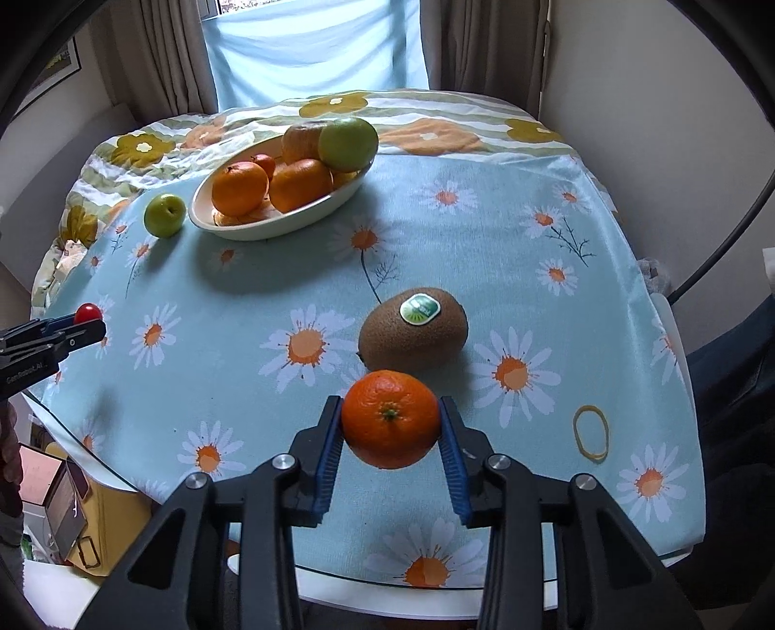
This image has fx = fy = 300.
Comparing the green apple at (165, 211) with the brown kiwi at (391, 342), the object at greater depth is the green apple.
The estimated length of the brown kiwi at (391, 342) is 6.3 cm.
Side to side, the width of the brown kiwi at (391, 342) is about 4.4 cm.
